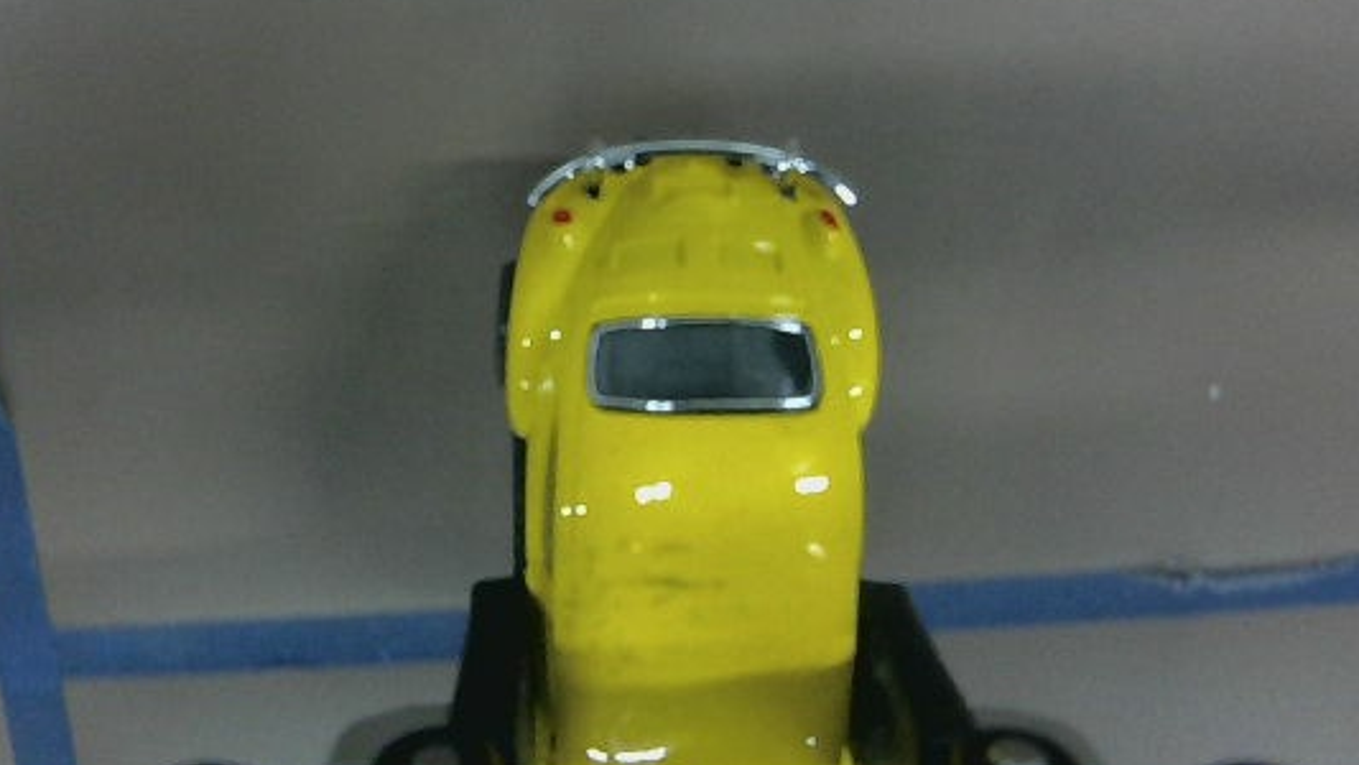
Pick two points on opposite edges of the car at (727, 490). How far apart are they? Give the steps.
True span ≈ 3.9 cm
Endpoints: (521, 490), (863, 490)
Span in the image = 863 - 521 = 342 px
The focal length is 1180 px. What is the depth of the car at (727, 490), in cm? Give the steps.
Depth = focal length · true span / span in the image = 1180 · 3.9 / 342 = 13.5 cm
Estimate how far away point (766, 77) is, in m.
0.17
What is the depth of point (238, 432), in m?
0.18
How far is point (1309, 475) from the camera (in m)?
0.20
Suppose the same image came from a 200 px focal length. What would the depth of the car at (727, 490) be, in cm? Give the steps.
Depth = focal length · true span / span in the image = 200 · 3.9 / 342 = 2.3 cm
